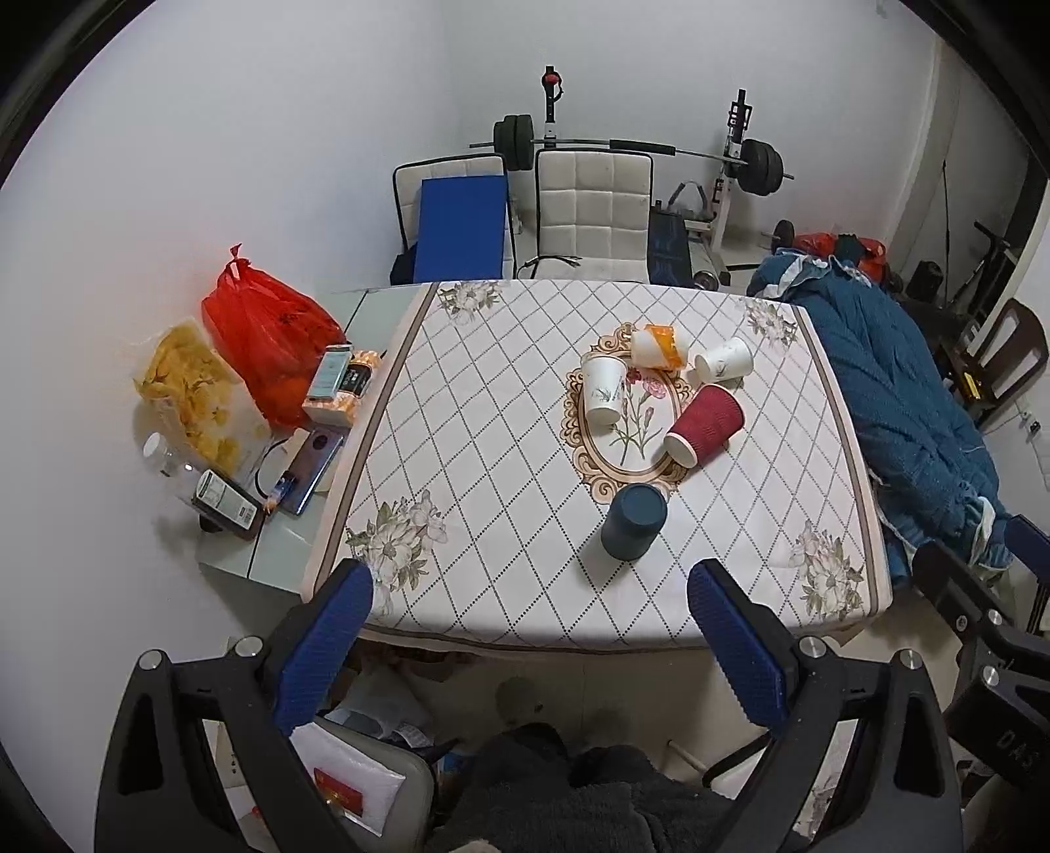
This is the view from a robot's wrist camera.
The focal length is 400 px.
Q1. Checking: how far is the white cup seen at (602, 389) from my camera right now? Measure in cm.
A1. 56.5 centimeters

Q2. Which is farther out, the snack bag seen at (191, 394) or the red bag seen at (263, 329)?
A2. The red bag

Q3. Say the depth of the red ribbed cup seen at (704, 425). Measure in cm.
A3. 51.1 centimeters

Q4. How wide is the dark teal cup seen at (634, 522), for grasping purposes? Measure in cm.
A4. 6.2 centimeters

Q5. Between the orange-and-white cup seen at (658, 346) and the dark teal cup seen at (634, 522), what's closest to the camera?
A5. The dark teal cup

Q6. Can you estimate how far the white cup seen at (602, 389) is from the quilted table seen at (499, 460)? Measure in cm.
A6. 17.9 centimeters

